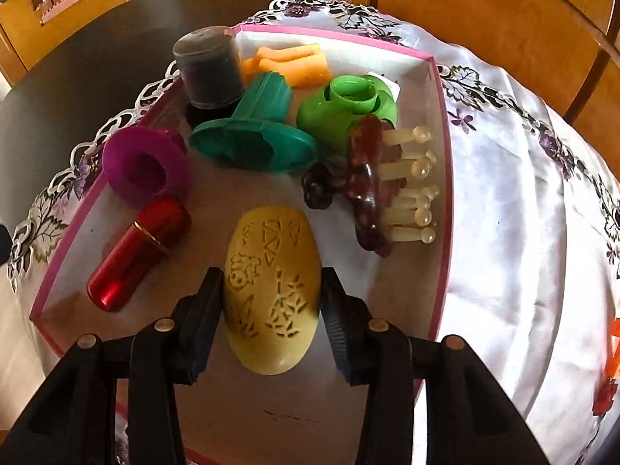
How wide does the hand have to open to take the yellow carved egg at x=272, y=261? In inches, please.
For the yellow carved egg at x=272, y=261, the width is 1.5 in.

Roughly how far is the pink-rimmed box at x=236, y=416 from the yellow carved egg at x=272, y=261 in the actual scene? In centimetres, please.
As the crow flies, the pink-rimmed box at x=236, y=416 to the yellow carved egg at x=272, y=261 is 8.2 cm.

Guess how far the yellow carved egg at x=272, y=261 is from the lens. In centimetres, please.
Looking through the camera, the yellow carved egg at x=272, y=261 is about 10.4 cm away.

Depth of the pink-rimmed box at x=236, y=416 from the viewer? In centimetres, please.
The depth of the pink-rimmed box at x=236, y=416 is 9.8 cm.

